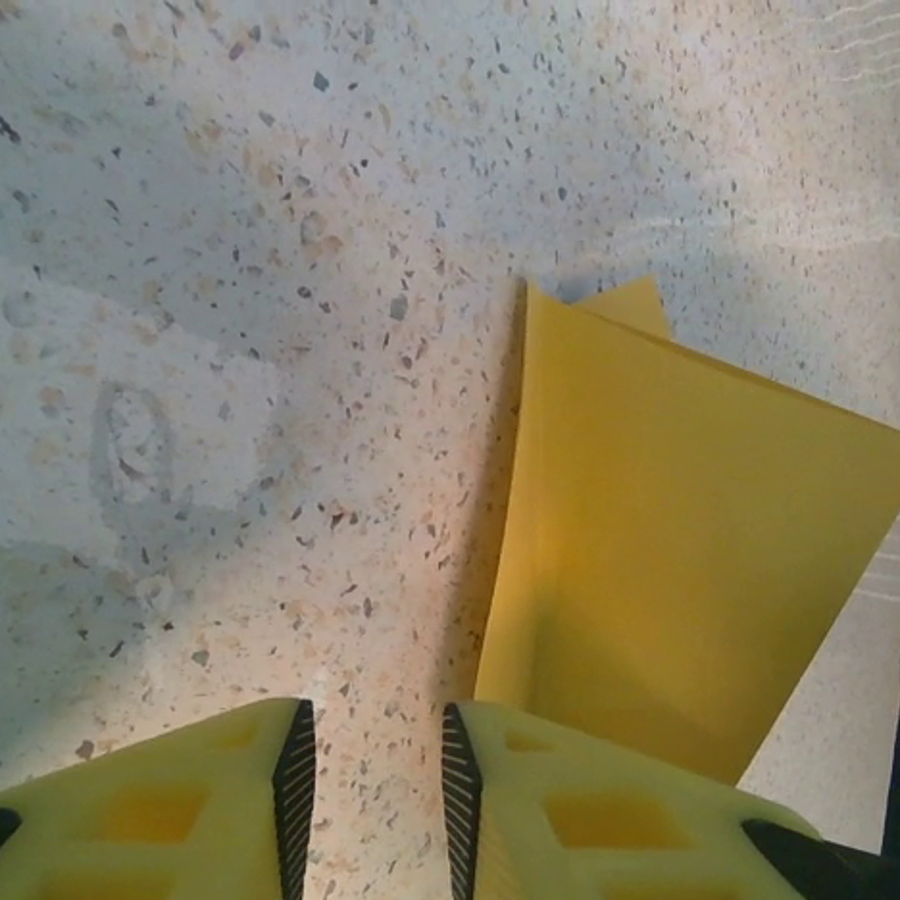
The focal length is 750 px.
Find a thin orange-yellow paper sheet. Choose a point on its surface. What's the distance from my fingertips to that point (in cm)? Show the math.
Where the fingertips would meet: at (379, 735), depth: about 9.3 cm
Thin orange-yellow paper sheet: at (700, 518), depth: about 15.2 cm
Ahead = object depth - fingertip depth = 15.2 - 9.3 = 5.9 cm
Right of the fingertips: about 6.6 cm
Down from the fingertips: about -2.2 cm
Distance = sqrt(ahead^2 + right^2 + down^2) = sqrt(5.9^2 + 6.6^2 + (-2.2)^2) = 9.1 cm
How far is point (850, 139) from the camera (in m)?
0.35
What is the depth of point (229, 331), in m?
0.11
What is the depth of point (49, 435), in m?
0.09
